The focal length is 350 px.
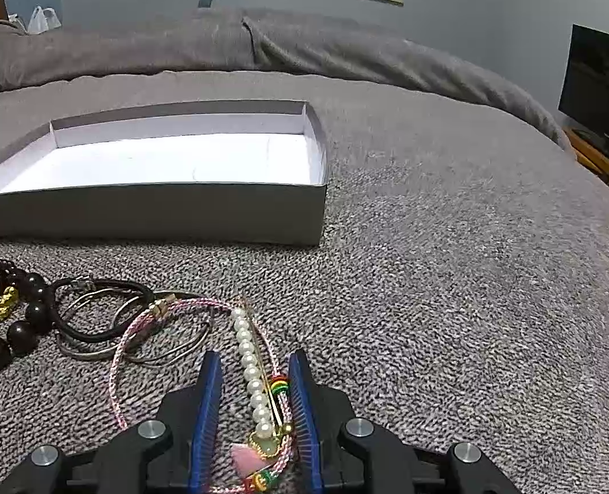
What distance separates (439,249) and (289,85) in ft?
1.552

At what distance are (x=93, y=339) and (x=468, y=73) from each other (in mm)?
856

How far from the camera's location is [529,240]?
9.09 inches

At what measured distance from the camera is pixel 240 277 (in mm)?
166

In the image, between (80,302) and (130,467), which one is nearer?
(130,467)

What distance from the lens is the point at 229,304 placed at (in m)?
0.150

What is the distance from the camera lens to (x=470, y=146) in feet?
1.337

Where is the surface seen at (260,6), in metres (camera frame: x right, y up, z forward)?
(-0.213, 1.547, 1.868)

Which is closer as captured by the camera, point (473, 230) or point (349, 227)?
point (349, 227)

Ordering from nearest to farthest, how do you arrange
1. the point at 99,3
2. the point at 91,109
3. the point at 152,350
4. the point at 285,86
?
the point at 152,350 → the point at 91,109 → the point at 285,86 → the point at 99,3

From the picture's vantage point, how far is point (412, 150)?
0.355 metres

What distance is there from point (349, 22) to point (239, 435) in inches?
56.66

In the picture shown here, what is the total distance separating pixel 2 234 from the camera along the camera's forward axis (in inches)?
6.94

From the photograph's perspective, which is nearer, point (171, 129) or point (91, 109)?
point (171, 129)

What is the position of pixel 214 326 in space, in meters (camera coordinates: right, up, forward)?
(-0.037, -0.033, 0.140)

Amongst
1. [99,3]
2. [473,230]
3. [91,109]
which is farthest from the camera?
[99,3]

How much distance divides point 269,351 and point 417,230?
0.448 ft

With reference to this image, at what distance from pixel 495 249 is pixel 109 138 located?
37.1 centimetres

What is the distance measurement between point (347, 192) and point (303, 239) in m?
0.079

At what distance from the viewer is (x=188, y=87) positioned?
539mm

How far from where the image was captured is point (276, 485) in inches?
3.84

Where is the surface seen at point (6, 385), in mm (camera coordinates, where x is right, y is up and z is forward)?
(-118, -54, 95)

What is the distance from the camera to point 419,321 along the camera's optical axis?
0.507ft
